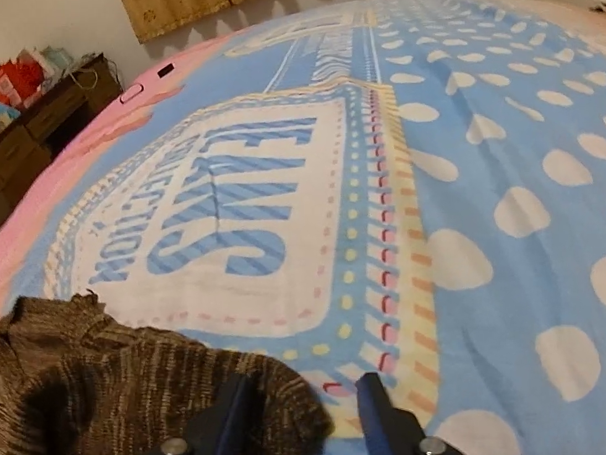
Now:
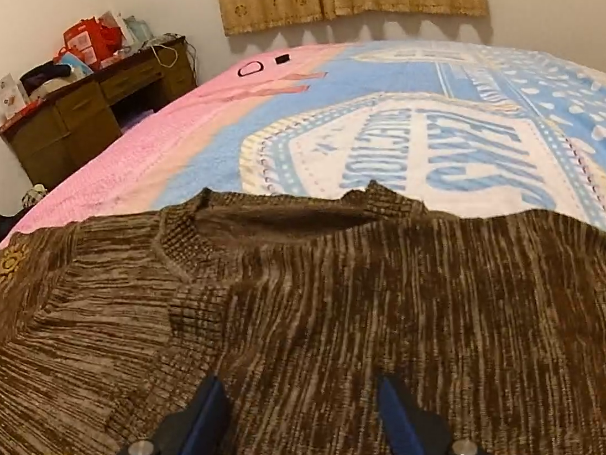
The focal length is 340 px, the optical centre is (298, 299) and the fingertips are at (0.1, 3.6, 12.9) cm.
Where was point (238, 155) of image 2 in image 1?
[50, 246]
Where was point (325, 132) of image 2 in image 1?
[113, 197]
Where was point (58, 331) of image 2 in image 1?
out of view
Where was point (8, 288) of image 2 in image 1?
out of view
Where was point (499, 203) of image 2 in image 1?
[189, 285]
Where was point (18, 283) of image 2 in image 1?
out of view
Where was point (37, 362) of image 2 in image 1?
out of view
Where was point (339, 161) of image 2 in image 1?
[100, 244]
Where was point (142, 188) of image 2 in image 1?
out of view
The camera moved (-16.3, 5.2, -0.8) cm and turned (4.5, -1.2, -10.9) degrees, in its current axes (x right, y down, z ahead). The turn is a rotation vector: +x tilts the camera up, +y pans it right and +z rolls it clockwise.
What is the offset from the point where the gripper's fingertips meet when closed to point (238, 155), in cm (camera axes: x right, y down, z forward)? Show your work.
Same point in image 1: (50, 246)
Lens distortion: too large to triangulate
Depth: about 27.3 cm
Right of the camera: about -5.2 cm
Down from the camera: about -12.5 cm
From the fingertips = (right, down, depth) - fingertips = (-5.2, -12.5, 27.3) - (0.1, 3.6, 12.9) = (-5.3, -16.1, 14.4) cm
Would the fingertips close on that exact spot? no
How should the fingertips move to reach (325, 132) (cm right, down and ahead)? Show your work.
Same point in image 1: (113, 197)
Lens distortion: too large to triangulate
Depth: about 27.5 cm
Right of the camera: about 2.4 cm
Down from the camera: about -14.8 cm
From the fingertips = (right, down, depth) - fingertips = (2.4, -14.8, 27.5) - (0.1, 3.6, 12.9) = (2.3, -18.4, 14.6) cm
Would the fingertips close on that exact spot? no
